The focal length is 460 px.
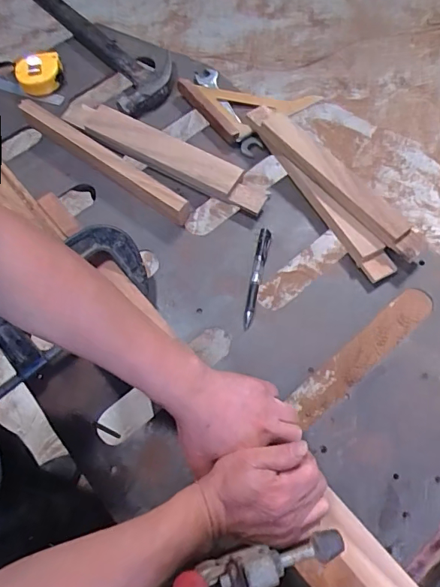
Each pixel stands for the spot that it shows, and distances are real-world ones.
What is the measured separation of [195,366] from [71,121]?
0.441 m

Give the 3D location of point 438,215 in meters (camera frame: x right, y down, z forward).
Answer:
(0.738, -0.265, 1.558)

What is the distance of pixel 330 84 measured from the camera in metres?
1.749

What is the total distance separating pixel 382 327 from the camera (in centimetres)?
142.3

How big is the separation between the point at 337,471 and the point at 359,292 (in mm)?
221

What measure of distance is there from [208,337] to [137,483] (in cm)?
18.4

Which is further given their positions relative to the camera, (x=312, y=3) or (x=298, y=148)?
(x=312, y=3)

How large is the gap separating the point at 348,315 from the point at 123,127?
0.408 m

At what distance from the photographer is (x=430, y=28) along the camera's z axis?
1.890m

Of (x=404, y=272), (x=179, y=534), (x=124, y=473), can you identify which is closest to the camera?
(x=179, y=534)

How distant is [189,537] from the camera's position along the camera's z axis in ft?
1.294

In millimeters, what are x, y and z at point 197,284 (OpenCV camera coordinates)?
(-30, -12, 605)

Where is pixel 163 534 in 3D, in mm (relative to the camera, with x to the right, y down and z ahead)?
(-48, 204, 391)

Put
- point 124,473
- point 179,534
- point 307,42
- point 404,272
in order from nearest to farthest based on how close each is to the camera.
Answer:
point 179,534 → point 124,473 → point 404,272 → point 307,42

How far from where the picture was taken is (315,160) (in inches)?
23.89

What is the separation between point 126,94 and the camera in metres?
0.711

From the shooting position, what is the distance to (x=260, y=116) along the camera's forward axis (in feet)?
2.121

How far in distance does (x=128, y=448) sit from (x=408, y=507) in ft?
1.023

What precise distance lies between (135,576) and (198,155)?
0.502 metres

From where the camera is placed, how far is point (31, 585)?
13.21 inches

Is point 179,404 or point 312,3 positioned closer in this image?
point 179,404

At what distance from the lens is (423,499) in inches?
19.66

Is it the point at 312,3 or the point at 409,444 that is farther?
the point at 312,3
